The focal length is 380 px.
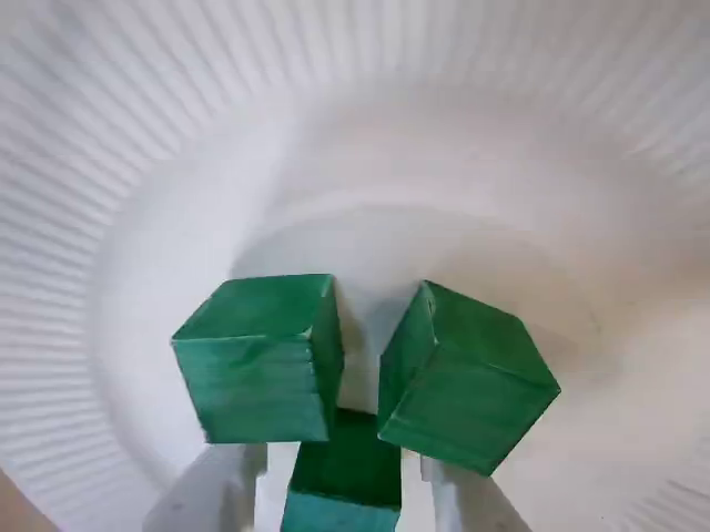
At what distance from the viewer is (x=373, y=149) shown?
8.8 centimetres

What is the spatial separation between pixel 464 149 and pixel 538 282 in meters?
0.039

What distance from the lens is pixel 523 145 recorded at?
0.085 metres

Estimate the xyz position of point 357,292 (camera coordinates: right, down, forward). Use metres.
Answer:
(0.009, 0.000, 0.102)

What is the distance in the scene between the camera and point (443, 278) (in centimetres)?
9.9

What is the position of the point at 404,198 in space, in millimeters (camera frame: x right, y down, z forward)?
(19, -22, 92)

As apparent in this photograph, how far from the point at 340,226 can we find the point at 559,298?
2.33 inches

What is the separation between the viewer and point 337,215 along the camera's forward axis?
9.4cm

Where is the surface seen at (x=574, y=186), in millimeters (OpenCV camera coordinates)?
(57, -24, 87)

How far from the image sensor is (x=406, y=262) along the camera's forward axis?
98 mm

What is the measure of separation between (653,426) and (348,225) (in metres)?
0.103

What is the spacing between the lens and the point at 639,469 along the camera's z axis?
0.113 m

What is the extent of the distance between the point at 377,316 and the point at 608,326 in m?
0.059

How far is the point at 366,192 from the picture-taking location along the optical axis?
9.2cm

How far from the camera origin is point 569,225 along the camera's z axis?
0.300 ft

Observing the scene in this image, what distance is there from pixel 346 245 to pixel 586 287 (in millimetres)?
61

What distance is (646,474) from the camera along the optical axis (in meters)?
0.113
